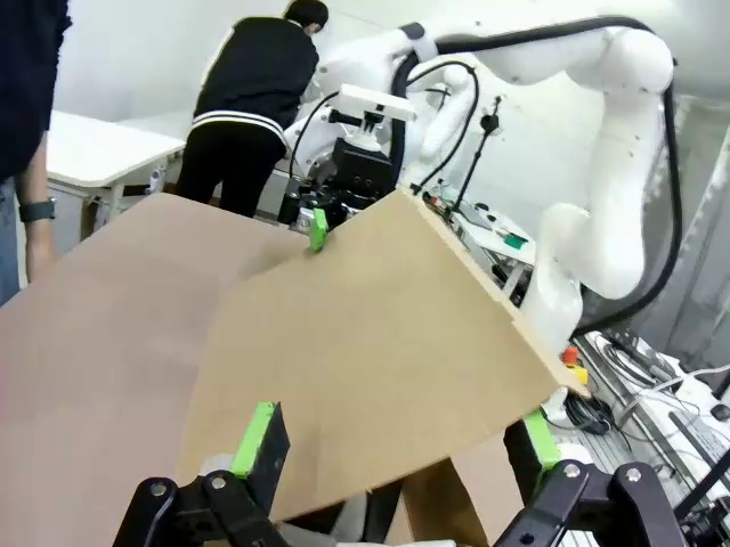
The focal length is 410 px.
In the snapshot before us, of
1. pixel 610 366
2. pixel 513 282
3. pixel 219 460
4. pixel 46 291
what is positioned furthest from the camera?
pixel 513 282

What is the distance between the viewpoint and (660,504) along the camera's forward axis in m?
0.070

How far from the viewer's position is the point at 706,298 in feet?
7.284

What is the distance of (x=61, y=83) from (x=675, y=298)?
4.163 meters

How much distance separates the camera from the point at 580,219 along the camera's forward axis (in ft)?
2.051

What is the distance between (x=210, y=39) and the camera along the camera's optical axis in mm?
2507

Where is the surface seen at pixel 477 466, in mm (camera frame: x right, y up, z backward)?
(114, -192, -385)

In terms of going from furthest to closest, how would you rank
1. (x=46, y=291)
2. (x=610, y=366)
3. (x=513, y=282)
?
(x=513, y=282)
(x=610, y=366)
(x=46, y=291)

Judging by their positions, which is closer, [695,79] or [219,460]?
[219,460]

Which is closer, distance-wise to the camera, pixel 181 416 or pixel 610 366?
pixel 181 416

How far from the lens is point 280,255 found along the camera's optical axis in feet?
2.177

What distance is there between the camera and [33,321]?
316 millimetres

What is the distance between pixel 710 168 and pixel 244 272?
10.315 feet

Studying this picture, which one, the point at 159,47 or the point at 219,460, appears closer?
the point at 219,460

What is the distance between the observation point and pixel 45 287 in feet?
1.195

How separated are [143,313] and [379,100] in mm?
338

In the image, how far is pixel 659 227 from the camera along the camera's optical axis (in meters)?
2.719

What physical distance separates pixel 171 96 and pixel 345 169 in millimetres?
2716

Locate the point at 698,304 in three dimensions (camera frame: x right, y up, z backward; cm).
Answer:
(243.1, -18.3, -231.8)

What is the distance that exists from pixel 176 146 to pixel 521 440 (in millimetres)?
1221

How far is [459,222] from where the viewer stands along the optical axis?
6.352 feet

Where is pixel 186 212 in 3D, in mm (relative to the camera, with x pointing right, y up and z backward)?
(-321, 120, -683)

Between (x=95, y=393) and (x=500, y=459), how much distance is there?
1.334 ft
